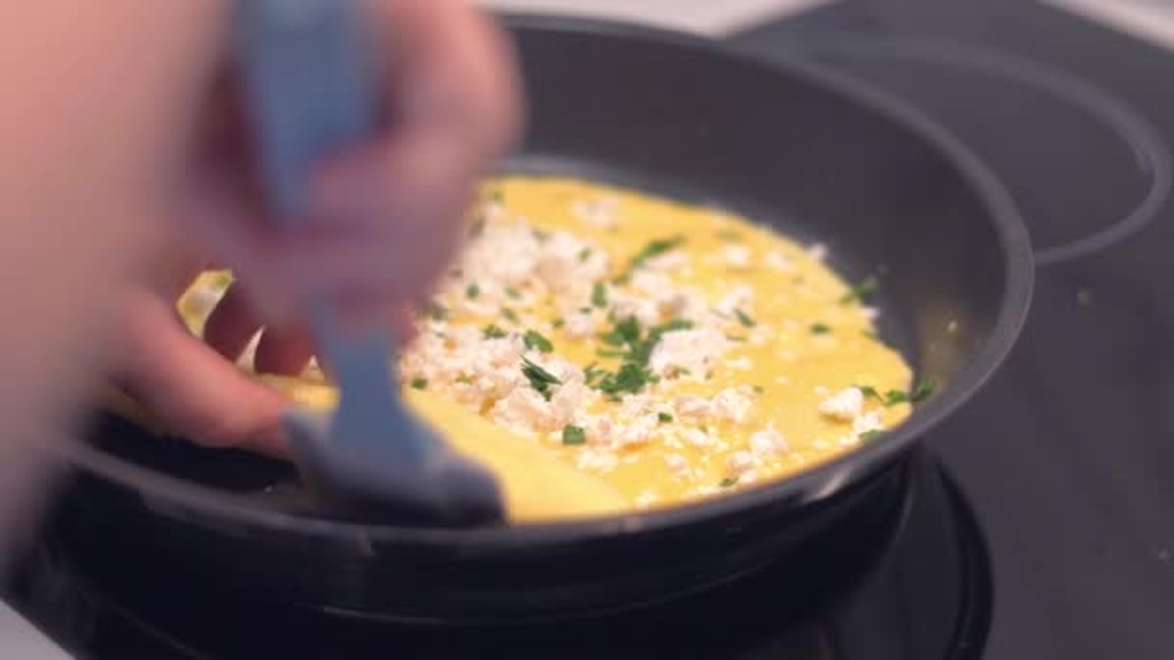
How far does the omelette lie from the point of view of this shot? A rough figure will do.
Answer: ~61 cm.
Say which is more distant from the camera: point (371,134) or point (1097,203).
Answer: Point (1097,203).
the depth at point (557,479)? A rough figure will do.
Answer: ~50 cm.
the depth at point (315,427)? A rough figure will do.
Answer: ~48 cm.
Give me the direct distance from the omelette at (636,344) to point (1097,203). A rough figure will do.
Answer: ~17 cm.
